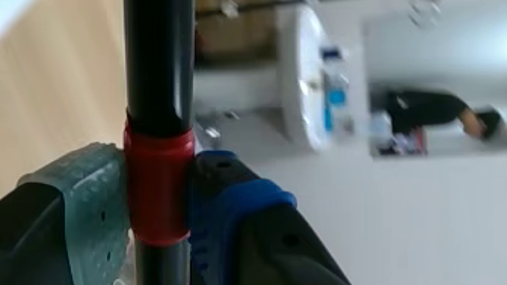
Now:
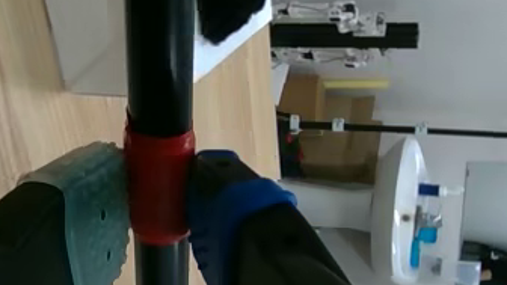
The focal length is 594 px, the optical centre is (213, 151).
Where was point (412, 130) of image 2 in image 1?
[304, 0]
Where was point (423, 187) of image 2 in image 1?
[325, 53]
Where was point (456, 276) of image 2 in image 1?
[369, 130]
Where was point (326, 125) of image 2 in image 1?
[219, 10]
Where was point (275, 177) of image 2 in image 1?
hidden
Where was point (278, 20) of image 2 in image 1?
out of view
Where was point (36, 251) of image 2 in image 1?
on the gripper
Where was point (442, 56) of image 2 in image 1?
out of view
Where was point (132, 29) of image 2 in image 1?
on the gripper
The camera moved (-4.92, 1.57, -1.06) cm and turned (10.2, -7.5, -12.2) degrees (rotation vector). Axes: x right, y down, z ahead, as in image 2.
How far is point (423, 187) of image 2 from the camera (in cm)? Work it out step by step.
Match in image 1: (325, 53)
Lens distortion: small
Without the rotation = (325, 53) rotated by (-10.2, 7.5, 12.2) degrees = (414, 192)
Disparity in x = 414 - 423 = -9 px, too small to triangulate
Estimated depth: about 261.0 cm
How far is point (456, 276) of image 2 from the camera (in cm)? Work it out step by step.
Match in image 1: (369, 130)
Lens distortion: small
Without the rotation = (369, 130) rotated by (-10.2, 7.5, 12.2) degrees = (448, 281)
Disparity in x = 448 - 456 = -8 px, too small to triangulate
Estimated depth: about 256.6 cm
